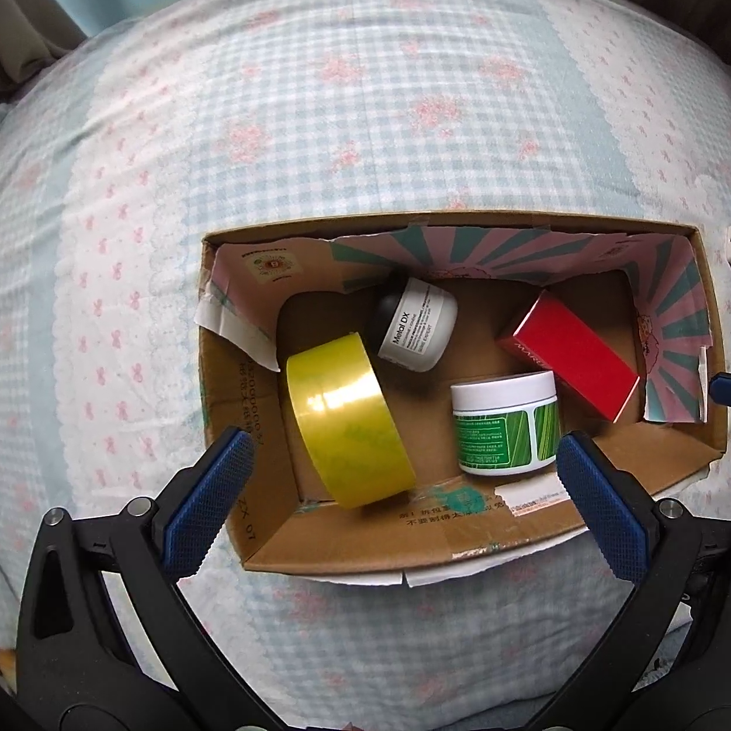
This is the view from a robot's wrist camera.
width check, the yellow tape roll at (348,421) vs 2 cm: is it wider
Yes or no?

Yes.

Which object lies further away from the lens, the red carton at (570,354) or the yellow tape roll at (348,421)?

red carton

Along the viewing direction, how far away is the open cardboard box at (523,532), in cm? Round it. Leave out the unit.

16

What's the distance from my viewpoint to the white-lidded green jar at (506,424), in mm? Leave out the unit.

211

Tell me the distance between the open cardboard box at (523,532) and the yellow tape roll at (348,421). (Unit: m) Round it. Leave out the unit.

0.11

